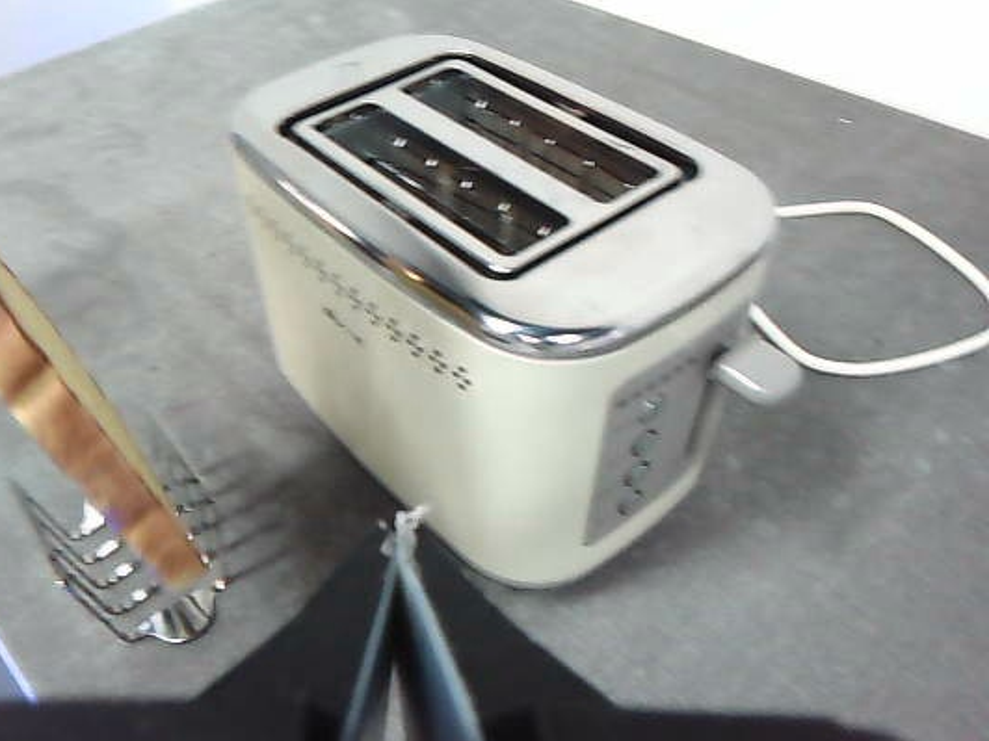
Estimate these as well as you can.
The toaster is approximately 28 cm in width.
